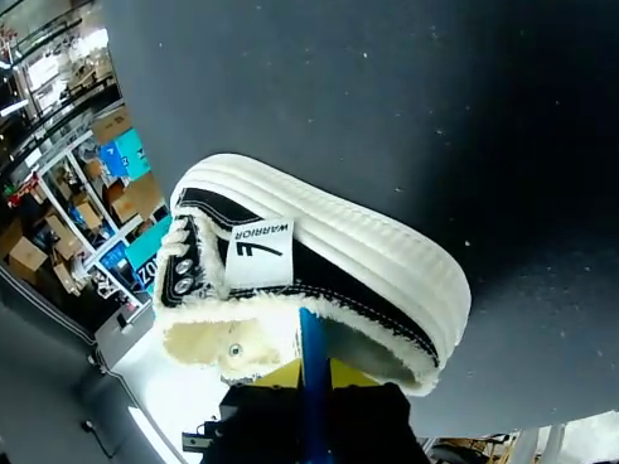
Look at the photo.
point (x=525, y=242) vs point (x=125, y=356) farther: point (x=125, y=356)
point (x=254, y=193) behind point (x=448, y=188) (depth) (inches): 2.5
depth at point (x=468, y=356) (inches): 5.3
